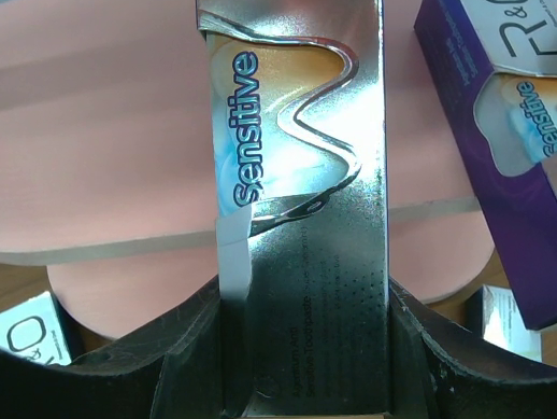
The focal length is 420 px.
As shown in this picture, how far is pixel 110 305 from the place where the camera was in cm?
33.9

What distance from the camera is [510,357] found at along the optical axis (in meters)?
0.067

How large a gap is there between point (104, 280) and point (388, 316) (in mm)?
303

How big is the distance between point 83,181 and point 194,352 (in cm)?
14.5

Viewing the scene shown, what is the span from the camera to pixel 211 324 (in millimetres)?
100

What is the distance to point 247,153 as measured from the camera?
0.114 metres

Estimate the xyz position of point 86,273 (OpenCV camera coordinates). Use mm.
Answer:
(-156, 52, 353)

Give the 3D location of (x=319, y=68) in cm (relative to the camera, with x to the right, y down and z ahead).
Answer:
(1.1, -3.7, 11.2)

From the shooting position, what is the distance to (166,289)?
0.345 m

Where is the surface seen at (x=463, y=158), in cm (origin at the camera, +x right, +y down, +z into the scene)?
(9.0, -2.5, 20.0)

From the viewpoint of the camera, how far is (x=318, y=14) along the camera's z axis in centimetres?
11.2

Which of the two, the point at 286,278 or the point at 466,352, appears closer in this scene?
the point at 466,352

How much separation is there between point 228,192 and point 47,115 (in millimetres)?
152

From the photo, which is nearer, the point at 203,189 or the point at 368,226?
the point at 368,226

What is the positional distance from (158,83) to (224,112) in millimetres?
132

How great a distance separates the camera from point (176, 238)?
188 mm

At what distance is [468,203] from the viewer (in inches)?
7.64

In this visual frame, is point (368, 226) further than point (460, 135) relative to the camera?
No

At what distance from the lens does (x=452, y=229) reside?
0.368 m

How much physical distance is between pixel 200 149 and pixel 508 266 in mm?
148

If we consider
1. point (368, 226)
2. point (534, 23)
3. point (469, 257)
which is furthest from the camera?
point (469, 257)

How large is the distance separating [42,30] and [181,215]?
5.85 inches

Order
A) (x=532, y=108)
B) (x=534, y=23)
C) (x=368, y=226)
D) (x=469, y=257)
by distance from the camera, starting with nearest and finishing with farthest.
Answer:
1. (x=368, y=226)
2. (x=532, y=108)
3. (x=534, y=23)
4. (x=469, y=257)
